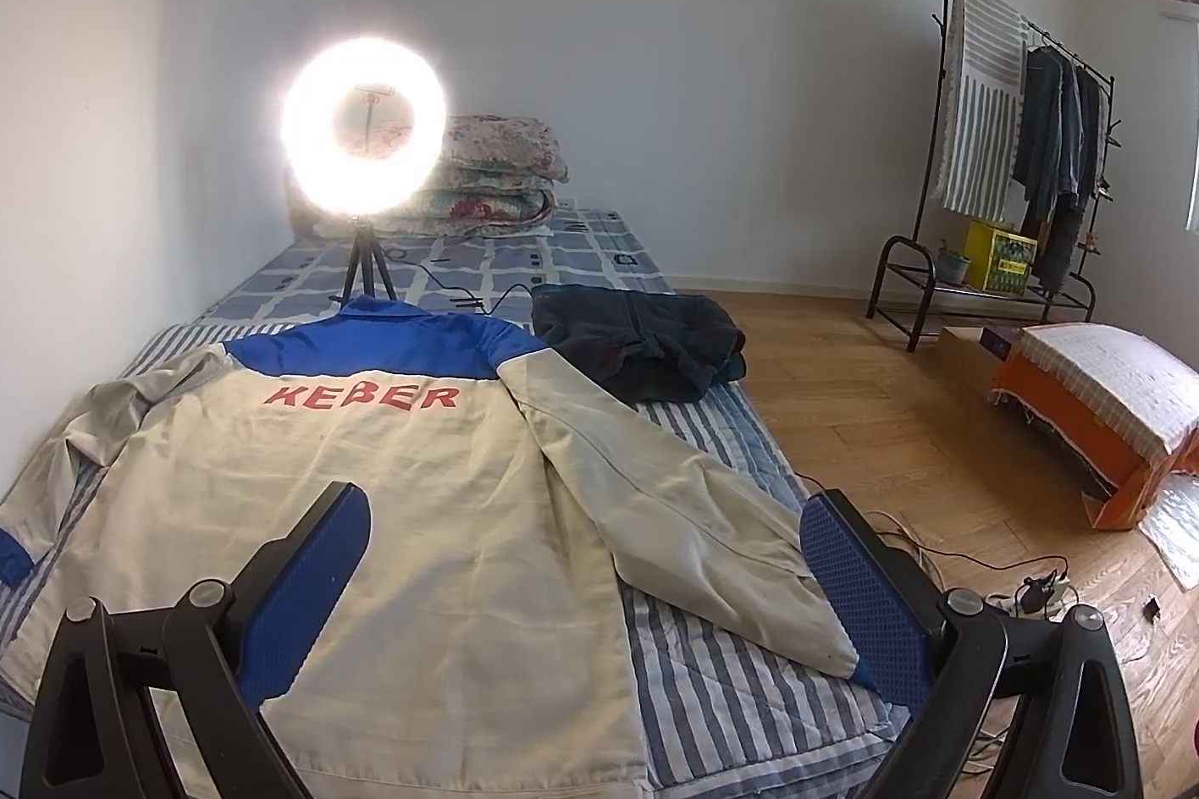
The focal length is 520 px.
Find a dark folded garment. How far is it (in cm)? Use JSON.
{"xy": [637, 339], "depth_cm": 71.3}
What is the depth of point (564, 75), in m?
1.680
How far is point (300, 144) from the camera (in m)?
0.755
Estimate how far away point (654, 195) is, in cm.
189.9
